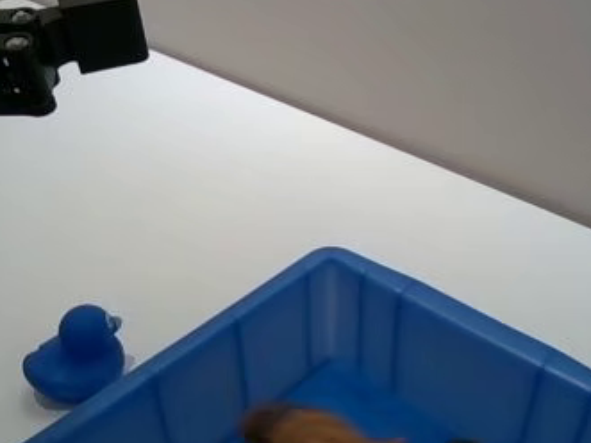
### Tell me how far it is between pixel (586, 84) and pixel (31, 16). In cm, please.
38.2 cm

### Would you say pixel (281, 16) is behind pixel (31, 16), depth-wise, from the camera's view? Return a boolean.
True

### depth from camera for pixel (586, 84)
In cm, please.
46.2 cm

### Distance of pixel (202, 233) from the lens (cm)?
50.2 cm

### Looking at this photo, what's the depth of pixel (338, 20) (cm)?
58.7 cm

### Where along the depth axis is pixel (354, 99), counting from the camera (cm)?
61.0 cm

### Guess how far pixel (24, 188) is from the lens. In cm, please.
55.4 cm

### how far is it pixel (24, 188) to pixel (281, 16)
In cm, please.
25.9 cm

